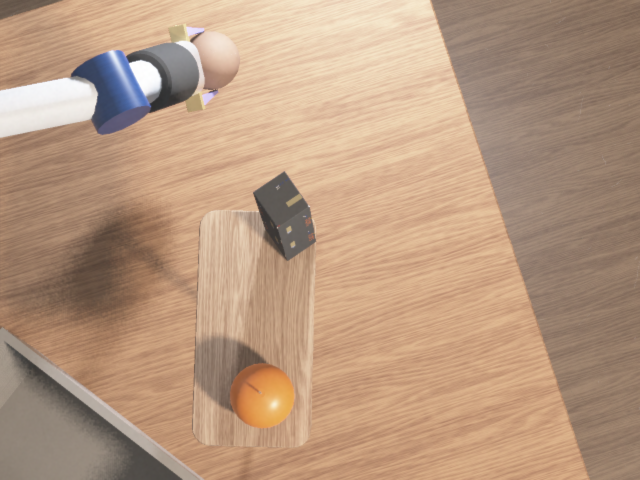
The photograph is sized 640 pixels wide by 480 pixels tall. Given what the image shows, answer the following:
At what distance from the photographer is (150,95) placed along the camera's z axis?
2.042 meters

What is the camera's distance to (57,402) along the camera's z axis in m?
2.335

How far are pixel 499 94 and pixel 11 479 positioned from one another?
1172 millimetres

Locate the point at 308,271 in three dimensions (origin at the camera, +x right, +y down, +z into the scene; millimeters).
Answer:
(-12, 34, 2087)

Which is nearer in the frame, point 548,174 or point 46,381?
point 46,381

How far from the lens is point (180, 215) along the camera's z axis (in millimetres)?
2372

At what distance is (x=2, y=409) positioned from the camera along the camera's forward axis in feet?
7.661

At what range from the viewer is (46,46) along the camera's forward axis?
7.916 feet

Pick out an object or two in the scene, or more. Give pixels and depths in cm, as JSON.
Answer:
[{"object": "box", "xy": [285, 215], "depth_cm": 188.9}]

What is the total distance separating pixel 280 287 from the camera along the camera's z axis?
2085 millimetres

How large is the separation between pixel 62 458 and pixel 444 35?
1.144m

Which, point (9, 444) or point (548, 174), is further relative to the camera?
point (548, 174)

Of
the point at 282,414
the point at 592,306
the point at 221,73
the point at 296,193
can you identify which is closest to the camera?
the point at 296,193

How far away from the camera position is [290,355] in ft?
6.798

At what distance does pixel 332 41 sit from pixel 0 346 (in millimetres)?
581

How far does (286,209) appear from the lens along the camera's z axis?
189.0 centimetres

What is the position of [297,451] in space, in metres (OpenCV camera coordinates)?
(-0.027, 0.253, 2.319)

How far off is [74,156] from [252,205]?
0.749 ft
